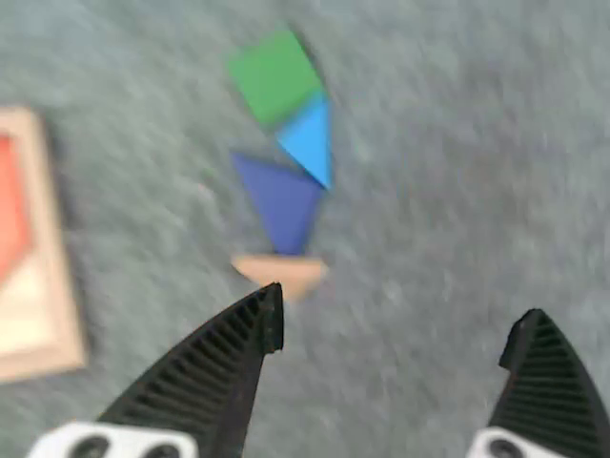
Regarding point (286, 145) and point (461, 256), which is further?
point (461, 256)

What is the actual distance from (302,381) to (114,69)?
17.9 centimetres

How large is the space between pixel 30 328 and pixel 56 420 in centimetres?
4.7

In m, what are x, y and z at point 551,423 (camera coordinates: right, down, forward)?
(0.044, 0.036, 0.081)

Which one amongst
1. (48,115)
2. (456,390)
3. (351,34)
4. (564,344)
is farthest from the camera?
(456,390)

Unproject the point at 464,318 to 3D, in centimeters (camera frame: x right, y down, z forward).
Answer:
(8.3, 4.9, 23.8)

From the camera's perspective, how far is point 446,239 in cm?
23.3

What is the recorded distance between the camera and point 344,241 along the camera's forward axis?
22.4cm

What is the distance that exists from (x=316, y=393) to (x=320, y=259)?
0.071 metres

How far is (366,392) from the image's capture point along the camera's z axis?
23.1 cm

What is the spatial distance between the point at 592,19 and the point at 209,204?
0.234m

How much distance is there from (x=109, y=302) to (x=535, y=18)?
26.6 centimetres

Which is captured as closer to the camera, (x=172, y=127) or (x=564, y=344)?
(x=564, y=344)

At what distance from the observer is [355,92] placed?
22.1 centimetres

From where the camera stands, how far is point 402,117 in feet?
0.739

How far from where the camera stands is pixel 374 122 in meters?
0.223

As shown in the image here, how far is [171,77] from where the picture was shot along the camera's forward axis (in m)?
0.206

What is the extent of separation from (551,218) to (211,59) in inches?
7.93

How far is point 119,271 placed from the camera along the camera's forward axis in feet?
0.679

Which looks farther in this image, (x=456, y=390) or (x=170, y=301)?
(x=456, y=390)

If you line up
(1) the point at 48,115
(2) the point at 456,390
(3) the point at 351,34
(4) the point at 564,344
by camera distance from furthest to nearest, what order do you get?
(2) the point at 456,390 → (3) the point at 351,34 → (1) the point at 48,115 → (4) the point at 564,344

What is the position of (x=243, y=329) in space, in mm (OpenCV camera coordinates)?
(-18, 25, 106)

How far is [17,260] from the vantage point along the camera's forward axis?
0.196 meters
